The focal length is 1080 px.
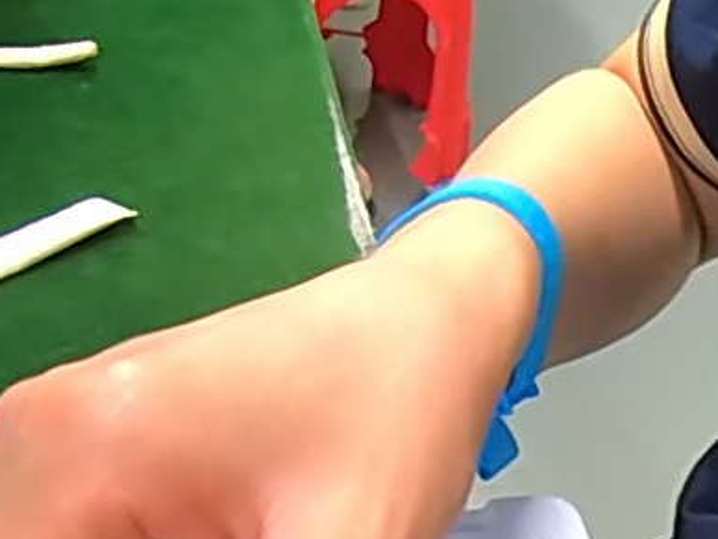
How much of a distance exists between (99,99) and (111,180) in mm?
67

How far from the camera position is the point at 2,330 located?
38.1cm

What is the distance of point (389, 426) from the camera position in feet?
0.575

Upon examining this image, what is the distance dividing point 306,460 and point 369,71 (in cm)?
176.4

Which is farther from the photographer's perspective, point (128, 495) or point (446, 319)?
point (446, 319)

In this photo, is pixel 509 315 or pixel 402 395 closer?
pixel 402 395

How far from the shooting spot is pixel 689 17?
0.337 meters

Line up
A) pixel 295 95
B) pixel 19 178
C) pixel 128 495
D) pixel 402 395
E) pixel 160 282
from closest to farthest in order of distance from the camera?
pixel 128 495
pixel 402 395
pixel 160 282
pixel 19 178
pixel 295 95

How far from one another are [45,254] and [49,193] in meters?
0.046

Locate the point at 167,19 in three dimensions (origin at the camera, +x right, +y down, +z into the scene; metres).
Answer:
(-0.100, -0.131, 0.560)

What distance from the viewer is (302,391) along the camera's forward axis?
6.73 inches

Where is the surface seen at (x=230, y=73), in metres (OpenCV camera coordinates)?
(-0.063, -0.096, 0.526)

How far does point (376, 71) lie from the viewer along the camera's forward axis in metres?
1.903

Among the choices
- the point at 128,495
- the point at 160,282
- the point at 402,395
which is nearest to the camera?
the point at 128,495

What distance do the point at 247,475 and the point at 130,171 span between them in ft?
1.042

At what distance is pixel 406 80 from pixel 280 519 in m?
1.790

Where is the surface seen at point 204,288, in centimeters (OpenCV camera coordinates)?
(-5.9, 0.7, 41.0)

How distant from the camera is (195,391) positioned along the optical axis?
16.1cm

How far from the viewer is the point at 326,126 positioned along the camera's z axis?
500mm

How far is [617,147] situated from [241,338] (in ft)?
0.717

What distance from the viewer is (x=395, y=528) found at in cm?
16.7

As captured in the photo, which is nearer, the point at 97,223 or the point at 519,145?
the point at 519,145

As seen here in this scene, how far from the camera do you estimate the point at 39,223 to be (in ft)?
1.354
